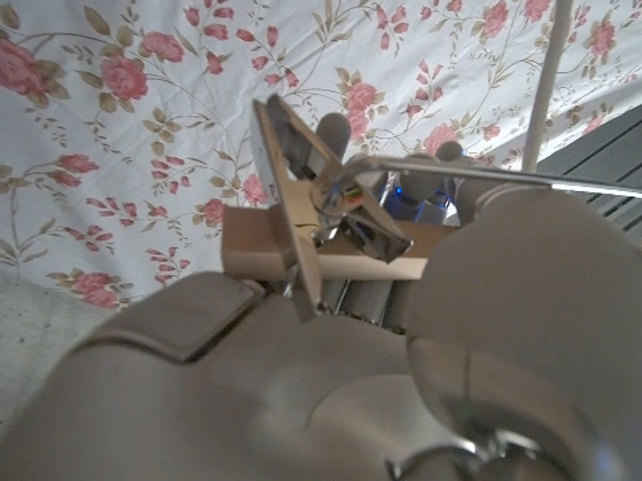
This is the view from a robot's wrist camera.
Work out how far the point at (214, 206) is from the camera's viewpoint. (Unit: millimetres)
=> 595 millimetres.
Could you work out the distance between the point at (347, 63) and the point at (34, 350)? (Unit: millimetres)
=> 759 millimetres.
Less than 220 millimetres from the camera: is that where the point at (91, 169) is? Reply YES or NO.
=> NO.
How far is the point at (34, 350) from me, looking through this camera? (Unit: millimetres)
=> 659 millimetres.
